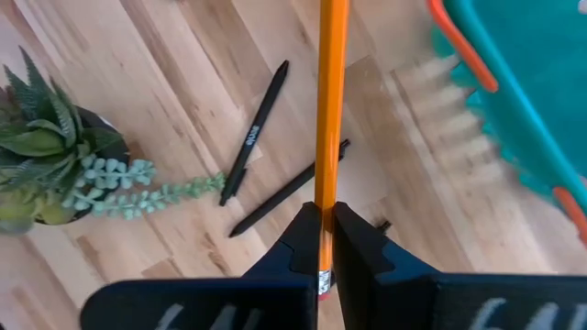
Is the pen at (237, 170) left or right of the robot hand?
Left.
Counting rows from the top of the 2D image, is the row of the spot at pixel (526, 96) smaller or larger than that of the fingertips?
Smaller.
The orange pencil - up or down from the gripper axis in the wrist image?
Up.
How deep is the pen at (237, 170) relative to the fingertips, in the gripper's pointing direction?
15.7 cm.
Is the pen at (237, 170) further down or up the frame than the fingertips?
Up.
